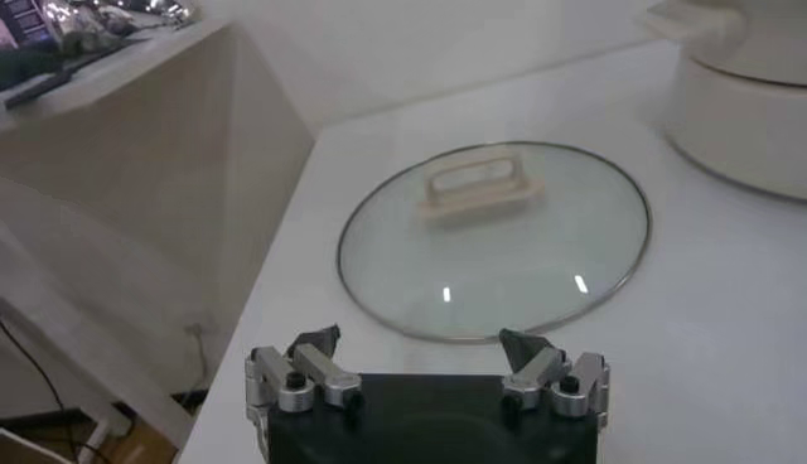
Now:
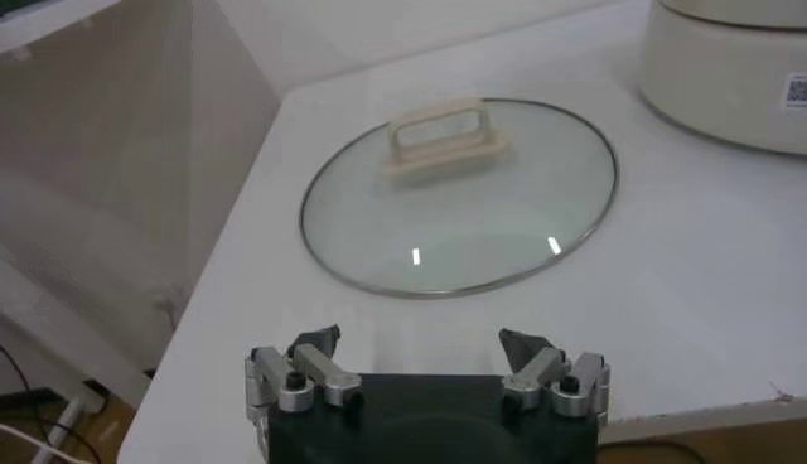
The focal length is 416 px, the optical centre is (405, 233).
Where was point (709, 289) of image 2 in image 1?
[749, 343]
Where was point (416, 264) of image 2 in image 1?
[447, 302]
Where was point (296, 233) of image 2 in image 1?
[333, 271]
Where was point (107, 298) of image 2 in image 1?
[141, 322]
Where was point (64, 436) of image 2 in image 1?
[92, 458]
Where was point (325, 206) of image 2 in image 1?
[361, 245]
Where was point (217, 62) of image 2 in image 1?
[258, 102]
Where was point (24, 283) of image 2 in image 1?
[68, 306]
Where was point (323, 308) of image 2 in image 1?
[360, 347]
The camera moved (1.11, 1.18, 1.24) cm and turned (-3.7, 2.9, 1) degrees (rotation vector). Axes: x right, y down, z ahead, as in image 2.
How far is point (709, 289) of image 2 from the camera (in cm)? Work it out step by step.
Match in image 1: (749, 343)
Lens distortion: small
Corrected for the turn = (749, 343) rotated by (3.7, -2.9, -1) degrees = (712, 306)
Shift in y = 306 - 289 = 17 px
Pixels from centre = 306 - 233 = 73 px
Depth = (focal length × move down - pixels from centre × move ahead) / shift = (416 × 1.18 - 73 × 1.24) / 17 = (490.88 - 90.52) / 17 = 400.36 / 17 = 23.6 cm
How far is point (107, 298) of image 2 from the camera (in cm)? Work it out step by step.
Match in image 1: (141, 322)
Lens distortion: small
Corrected for the turn = (141, 322) rotated by (3.7, -2.9, -1) degrees = (115, 302)
Shift in x = 115 - 107 = 8 px, too small to triangulate
Depth by eye ≈ 100.3 cm
